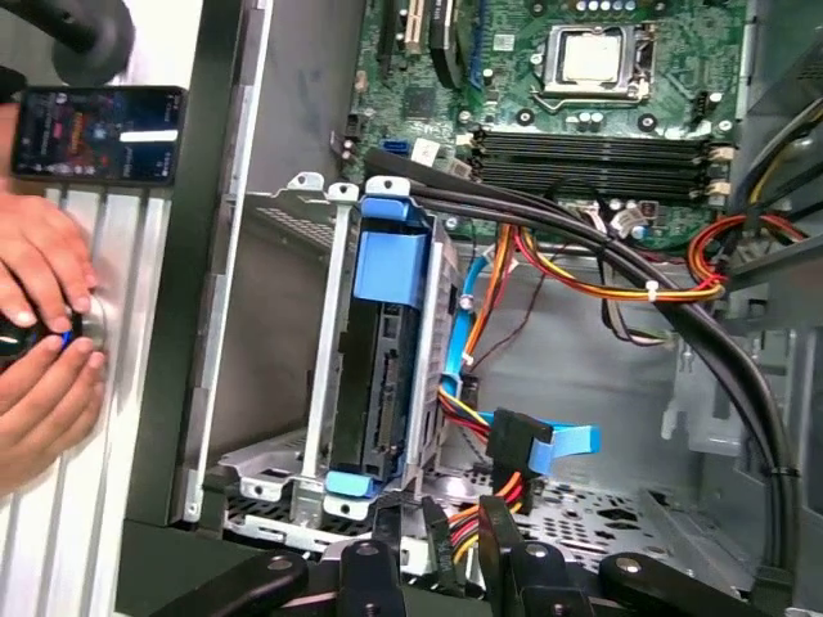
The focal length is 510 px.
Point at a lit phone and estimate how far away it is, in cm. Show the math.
Position in the image: (97, 131)
Edge pixels: (99, 88), (99, 183)
Size in the image = 183 − 88 = 95 px
Actual size ≈ 8.0 cm
Depth = focal length × actual size / size in the image = 510 × 8.0 / 95 = 42.9 cm
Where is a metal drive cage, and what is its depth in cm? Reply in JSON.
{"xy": [328, 387], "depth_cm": 20.2}
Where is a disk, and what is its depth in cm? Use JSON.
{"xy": [385, 373], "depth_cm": 19.9}
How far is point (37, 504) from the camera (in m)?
0.41
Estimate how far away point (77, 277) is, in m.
0.39
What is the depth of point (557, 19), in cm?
33.4
